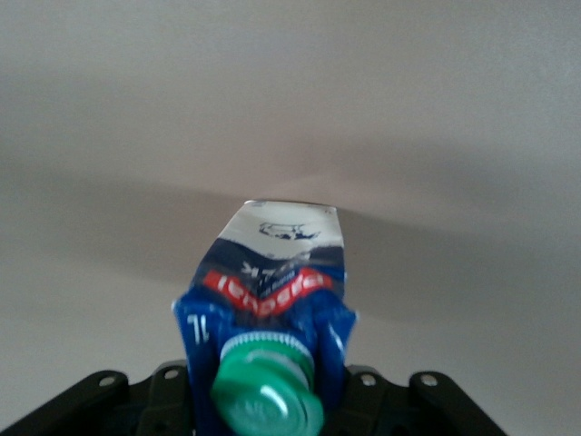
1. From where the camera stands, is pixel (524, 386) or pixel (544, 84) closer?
pixel (544, 84)
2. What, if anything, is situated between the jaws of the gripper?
A carton with a green cap
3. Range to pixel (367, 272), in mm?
304
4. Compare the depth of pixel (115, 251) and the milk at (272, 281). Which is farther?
pixel (115, 251)
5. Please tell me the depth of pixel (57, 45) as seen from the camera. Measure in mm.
250
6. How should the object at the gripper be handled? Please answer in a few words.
Grip gently and keep it upright
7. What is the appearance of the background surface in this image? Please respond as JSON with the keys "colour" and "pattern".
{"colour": "light grey", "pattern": "plain"}
